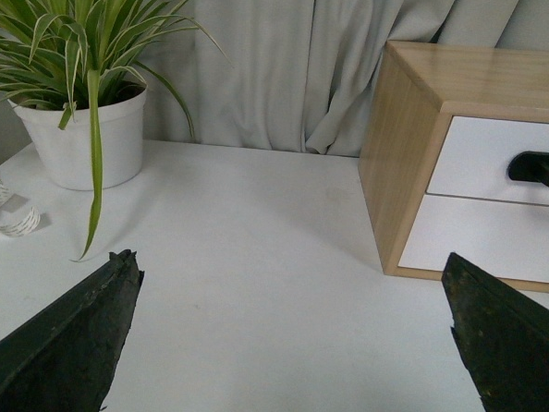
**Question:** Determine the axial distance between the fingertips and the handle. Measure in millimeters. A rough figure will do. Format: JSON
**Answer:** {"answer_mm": 208}

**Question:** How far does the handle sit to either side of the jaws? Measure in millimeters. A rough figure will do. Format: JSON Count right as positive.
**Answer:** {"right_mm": 232}

